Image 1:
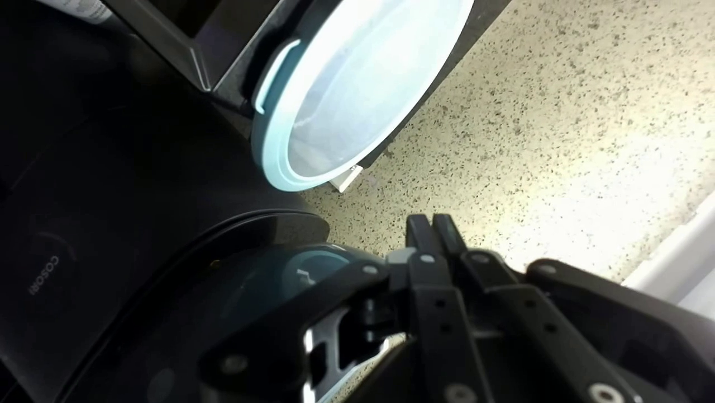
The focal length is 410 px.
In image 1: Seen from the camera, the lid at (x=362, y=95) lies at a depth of 32.2 cm.
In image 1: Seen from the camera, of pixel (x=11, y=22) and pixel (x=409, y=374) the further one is pixel (x=11, y=22).
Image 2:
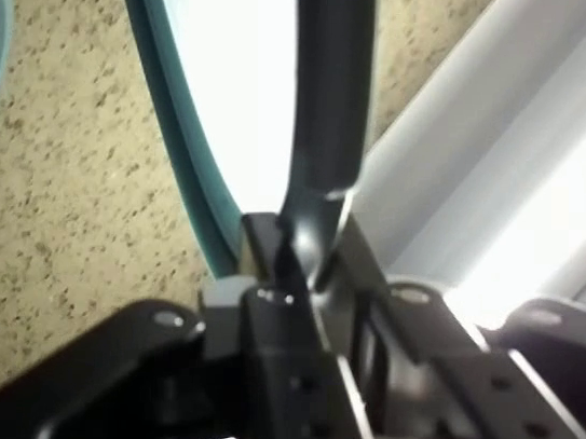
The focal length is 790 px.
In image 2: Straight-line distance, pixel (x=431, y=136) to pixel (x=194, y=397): 30.1 cm.
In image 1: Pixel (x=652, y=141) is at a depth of 46.0 cm.
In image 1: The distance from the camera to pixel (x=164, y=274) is 27.7 cm.
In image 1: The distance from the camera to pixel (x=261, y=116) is 23.1 cm.
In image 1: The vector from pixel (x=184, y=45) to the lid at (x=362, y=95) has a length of 15.4 cm.
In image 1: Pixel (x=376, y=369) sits 8.7 cm from the camera.
